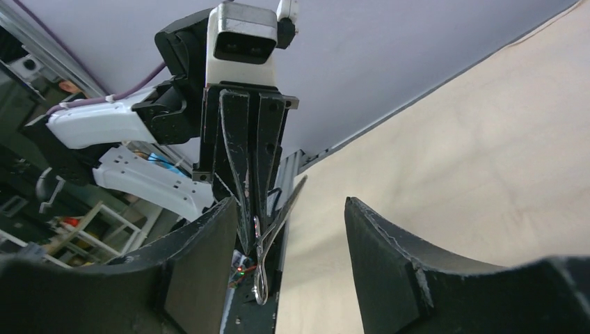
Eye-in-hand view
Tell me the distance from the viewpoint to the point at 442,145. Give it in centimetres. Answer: The point at 442,145 has a depth from the camera of 45.0 centimetres.
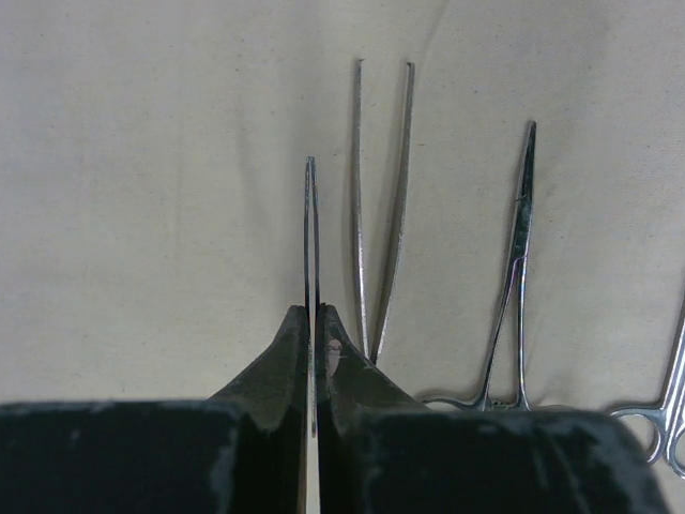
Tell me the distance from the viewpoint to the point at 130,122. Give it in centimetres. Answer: The point at 130,122 has a depth from the camera of 15.4 centimetres.
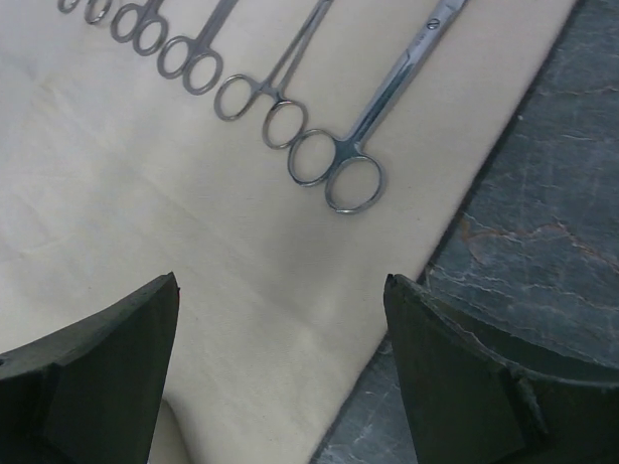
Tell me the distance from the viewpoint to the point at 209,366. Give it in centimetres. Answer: The point at 209,366 has a depth from the camera of 22.4 centimetres.
